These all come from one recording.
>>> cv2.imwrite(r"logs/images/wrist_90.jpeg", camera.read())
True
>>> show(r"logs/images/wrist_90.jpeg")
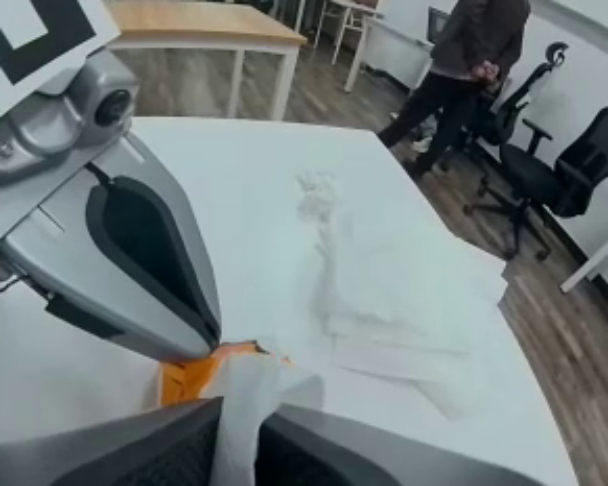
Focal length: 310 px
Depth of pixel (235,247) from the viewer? 30.4 centimetres.
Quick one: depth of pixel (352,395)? 23.2 centimetres.
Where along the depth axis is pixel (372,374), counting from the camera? 24.7 centimetres.
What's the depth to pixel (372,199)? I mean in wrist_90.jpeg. 41.9 centimetres.
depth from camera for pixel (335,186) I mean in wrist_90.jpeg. 37.8 centimetres.
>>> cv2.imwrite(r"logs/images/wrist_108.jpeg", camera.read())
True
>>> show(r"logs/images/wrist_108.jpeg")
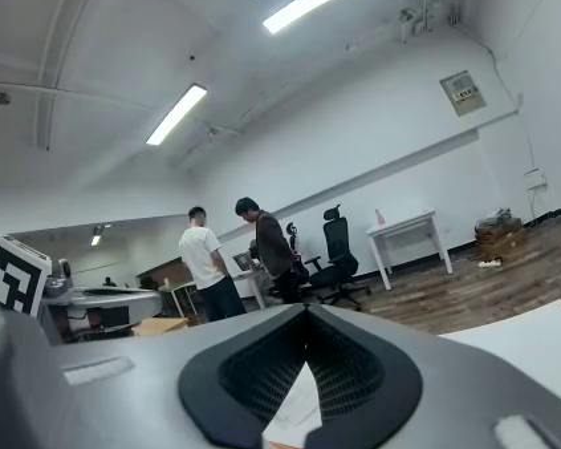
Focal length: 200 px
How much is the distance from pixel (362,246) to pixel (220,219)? 248.5 centimetres.
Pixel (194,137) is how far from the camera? 302.7 centimetres.
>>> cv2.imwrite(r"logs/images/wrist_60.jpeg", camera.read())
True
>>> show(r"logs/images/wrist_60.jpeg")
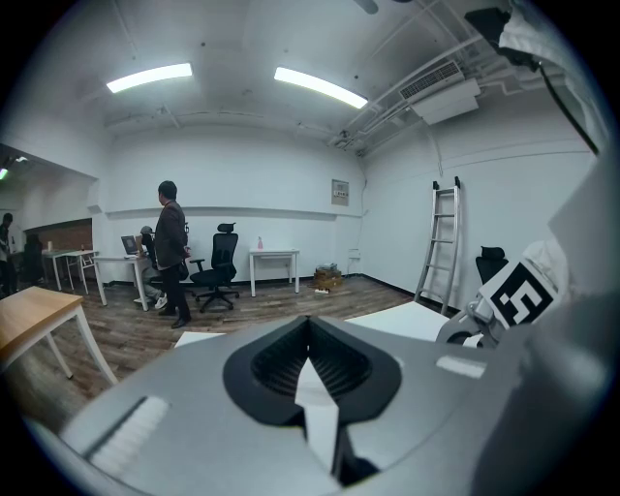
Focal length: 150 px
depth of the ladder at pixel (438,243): 154.0 centimetres.
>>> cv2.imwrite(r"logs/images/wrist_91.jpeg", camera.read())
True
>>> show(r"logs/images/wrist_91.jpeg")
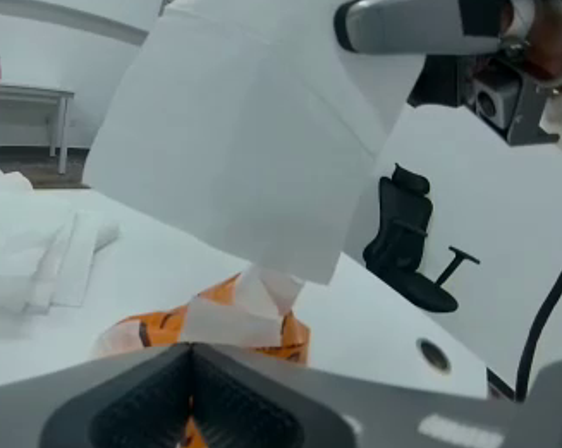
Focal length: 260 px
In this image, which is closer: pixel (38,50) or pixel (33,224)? Pixel (33,224).
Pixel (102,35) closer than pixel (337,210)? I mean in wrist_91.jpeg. No.
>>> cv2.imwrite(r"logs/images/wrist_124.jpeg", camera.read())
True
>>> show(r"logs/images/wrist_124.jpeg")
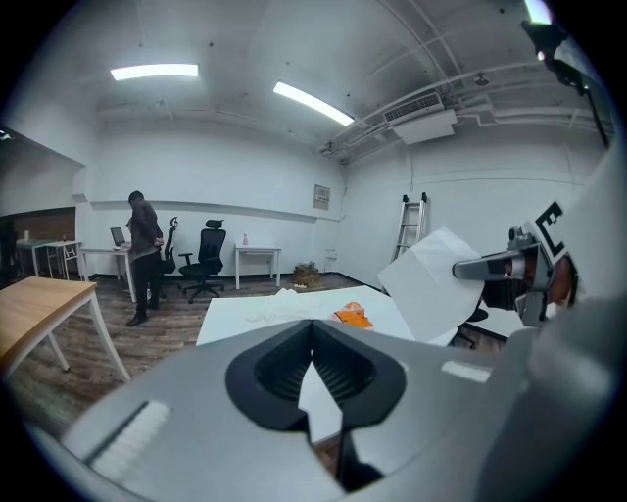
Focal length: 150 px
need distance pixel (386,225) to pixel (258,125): 280.4 centimetres.
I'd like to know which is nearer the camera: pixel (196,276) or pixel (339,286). Pixel (196,276).
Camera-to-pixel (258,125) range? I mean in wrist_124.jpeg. 202.0 centimetres.
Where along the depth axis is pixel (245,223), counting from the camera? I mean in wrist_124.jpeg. 242.1 centimetres.
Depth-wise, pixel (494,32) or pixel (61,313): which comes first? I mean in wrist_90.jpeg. Pixel (61,313).
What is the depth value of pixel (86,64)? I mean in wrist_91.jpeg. 152.4 centimetres.
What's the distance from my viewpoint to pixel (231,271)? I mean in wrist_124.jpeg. 245.5 centimetres.
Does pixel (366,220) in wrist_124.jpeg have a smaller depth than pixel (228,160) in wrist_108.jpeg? Yes.
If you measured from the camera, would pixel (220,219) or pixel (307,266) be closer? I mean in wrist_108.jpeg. Pixel (307,266).
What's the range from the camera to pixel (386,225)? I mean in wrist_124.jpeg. 234.3 centimetres.
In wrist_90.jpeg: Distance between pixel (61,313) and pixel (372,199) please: 38.0 centimetres.
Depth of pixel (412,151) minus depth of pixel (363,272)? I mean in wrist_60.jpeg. -114.9 centimetres.
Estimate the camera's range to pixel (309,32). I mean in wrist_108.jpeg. 162.3 centimetres.
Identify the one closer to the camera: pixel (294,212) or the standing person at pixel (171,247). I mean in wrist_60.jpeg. The standing person at pixel (171,247).
